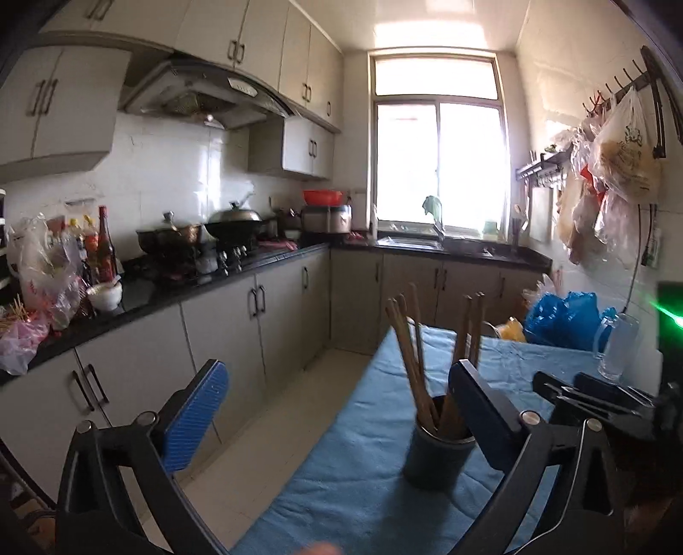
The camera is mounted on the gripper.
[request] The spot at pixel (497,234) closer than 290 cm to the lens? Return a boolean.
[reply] true
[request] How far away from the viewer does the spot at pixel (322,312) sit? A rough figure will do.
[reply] 173 cm
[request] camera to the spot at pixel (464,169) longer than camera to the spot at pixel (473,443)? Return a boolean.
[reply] true
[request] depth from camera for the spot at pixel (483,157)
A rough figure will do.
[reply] 169 cm
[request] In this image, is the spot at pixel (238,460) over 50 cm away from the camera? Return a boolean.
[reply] true
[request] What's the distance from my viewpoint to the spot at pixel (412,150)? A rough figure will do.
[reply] 193 cm
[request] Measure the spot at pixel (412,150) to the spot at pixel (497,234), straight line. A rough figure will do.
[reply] 98 cm
